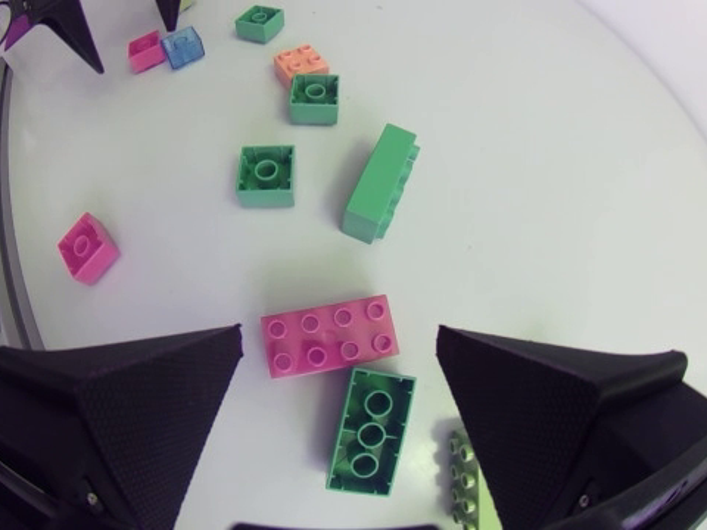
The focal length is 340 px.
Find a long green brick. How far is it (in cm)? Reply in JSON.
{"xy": [382, 181], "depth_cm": 17.1}
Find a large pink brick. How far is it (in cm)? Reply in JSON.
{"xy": [330, 334], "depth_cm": 15.6}
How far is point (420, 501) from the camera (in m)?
0.145
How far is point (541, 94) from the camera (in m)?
0.255
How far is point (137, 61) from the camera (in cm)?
21.8
